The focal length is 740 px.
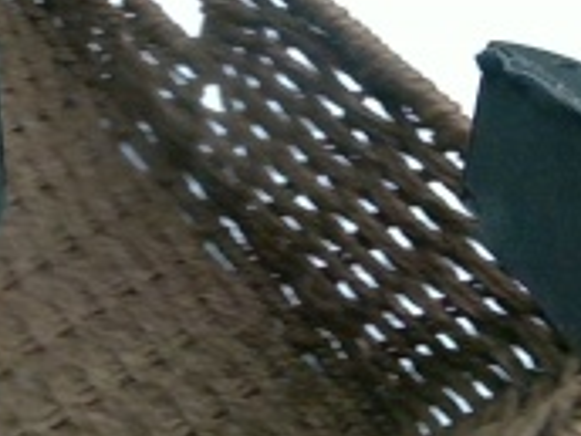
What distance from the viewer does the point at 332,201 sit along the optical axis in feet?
0.725

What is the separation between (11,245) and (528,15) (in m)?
0.307

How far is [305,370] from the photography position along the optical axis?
0.853 feet

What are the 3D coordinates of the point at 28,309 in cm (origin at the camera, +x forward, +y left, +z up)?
(24.1, 8.8, -3.1)

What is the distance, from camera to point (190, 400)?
0.793 ft

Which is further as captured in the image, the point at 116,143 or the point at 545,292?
the point at 116,143

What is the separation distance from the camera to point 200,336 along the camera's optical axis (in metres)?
0.254

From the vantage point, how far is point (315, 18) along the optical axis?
19.7cm

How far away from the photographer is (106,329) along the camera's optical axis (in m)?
0.246

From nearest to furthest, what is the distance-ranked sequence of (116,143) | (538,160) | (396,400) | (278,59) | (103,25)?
(538,160)
(278,59)
(396,400)
(103,25)
(116,143)

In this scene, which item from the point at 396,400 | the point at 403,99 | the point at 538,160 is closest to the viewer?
the point at 538,160

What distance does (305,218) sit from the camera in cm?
23.2

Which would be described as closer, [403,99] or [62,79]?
[403,99]

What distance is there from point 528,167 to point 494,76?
1.5 cm

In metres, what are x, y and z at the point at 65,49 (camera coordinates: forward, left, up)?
(0.300, 0.096, 0.072)

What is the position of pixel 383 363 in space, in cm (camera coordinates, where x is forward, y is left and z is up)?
(24.0, -2.8, -4.5)

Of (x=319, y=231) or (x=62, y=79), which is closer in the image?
(x=319, y=231)

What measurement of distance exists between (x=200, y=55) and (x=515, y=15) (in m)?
0.239

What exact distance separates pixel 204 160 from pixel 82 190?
51 millimetres

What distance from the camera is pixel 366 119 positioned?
20.2 cm

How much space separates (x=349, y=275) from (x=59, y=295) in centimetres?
9.8

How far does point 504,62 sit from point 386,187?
100 mm

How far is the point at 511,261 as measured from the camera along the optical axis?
0.109m
